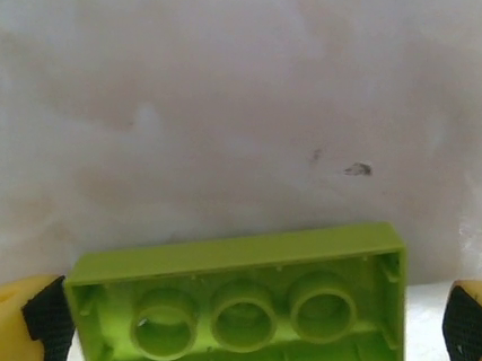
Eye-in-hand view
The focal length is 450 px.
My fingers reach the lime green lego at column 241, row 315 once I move 0.4 cm to the left, 0.3 cm down and 0.1 cm back.
